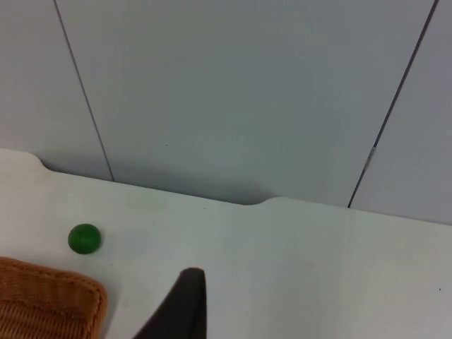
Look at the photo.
the green ball camera range ... 61.1 centimeters
the green ball width across ... 4.7 centimeters
